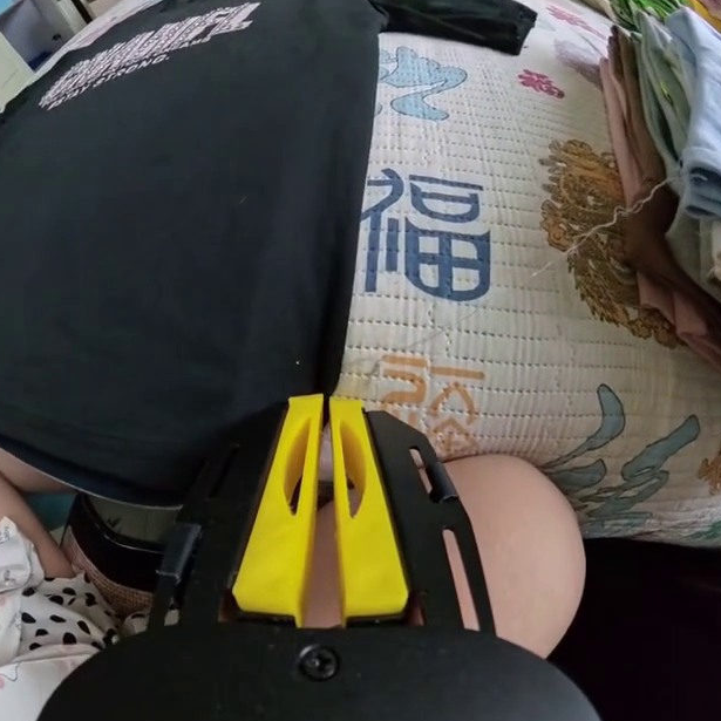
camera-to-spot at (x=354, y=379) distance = 8.0 in
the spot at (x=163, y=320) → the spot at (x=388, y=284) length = 5.6 in
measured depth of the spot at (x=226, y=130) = 8.7 in
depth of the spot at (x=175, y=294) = 7.3 in
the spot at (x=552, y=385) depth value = 7.8 in
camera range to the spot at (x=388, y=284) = 8.1 in
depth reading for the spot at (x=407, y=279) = 8.2 in
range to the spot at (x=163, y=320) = 7.2 in
